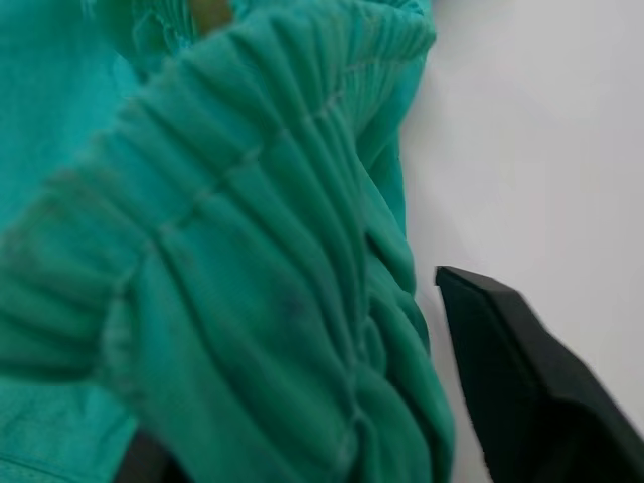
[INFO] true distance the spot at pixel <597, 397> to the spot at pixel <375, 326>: 4 centimetres.
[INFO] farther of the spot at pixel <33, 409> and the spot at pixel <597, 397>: The spot at pixel <33, 409>.
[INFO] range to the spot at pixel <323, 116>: 7 centimetres.
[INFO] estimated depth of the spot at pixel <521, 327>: 7 centimetres.
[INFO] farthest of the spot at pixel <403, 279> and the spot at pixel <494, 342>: The spot at pixel <403, 279>.
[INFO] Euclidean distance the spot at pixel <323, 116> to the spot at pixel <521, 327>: 5 centimetres.
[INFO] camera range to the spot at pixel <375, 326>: 8 centimetres.
